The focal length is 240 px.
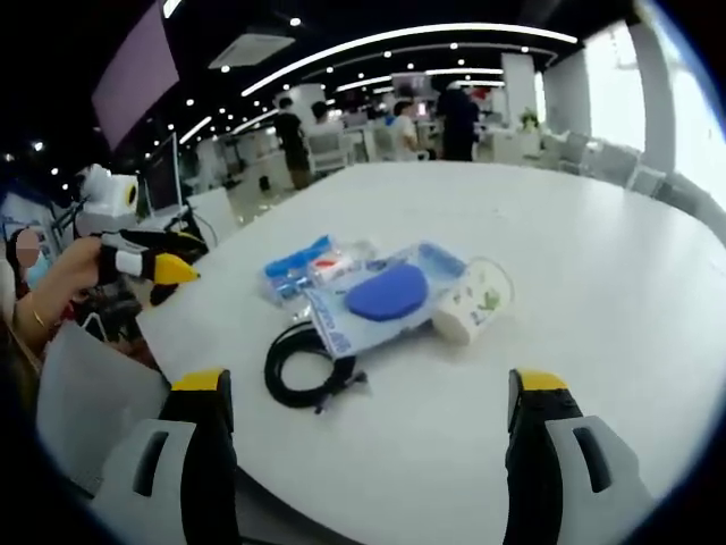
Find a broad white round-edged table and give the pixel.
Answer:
[635,284]

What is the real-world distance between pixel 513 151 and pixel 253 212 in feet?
12.40

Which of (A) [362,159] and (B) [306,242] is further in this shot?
(A) [362,159]

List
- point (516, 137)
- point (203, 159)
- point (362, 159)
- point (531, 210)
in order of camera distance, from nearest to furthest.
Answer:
point (531, 210)
point (516, 137)
point (362, 159)
point (203, 159)

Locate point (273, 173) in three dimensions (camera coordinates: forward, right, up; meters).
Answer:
(4.430, -1.928, 1.966)

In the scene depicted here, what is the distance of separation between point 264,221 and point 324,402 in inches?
24.48

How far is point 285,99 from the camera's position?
2.85m

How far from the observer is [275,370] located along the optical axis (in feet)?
0.79

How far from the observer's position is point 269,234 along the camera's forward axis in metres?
0.59

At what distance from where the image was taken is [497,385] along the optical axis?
0.19 meters

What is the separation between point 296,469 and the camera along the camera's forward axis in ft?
0.49

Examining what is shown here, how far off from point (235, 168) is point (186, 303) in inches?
208.07

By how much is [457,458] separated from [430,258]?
25.6 centimetres

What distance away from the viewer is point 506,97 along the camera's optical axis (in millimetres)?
3448

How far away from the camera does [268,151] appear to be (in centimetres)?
448.1

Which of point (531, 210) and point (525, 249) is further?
point (531, 210)

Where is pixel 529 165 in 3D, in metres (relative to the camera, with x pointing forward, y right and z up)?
(2.276, 1.990, 1.272)

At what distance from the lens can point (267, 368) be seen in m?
0.24
